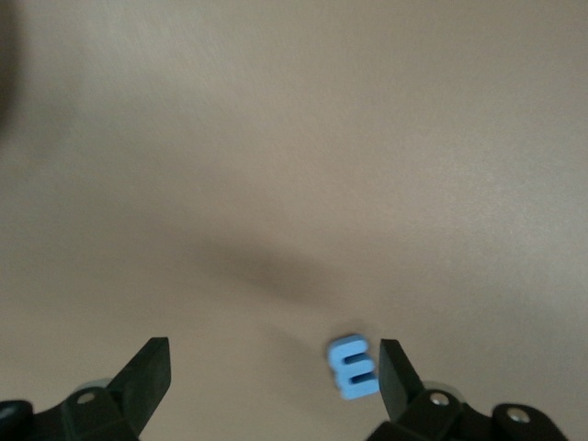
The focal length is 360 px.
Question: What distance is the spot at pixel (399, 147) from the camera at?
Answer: 19.7 cm

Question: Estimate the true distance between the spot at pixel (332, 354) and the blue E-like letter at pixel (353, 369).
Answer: 1.6 cm

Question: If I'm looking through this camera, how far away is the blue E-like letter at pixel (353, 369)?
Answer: 21.3 cm

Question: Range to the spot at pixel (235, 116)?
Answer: 19.9 cm

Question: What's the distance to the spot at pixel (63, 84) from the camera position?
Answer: 20.2 cm

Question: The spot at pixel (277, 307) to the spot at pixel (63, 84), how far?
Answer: 17.9 cm

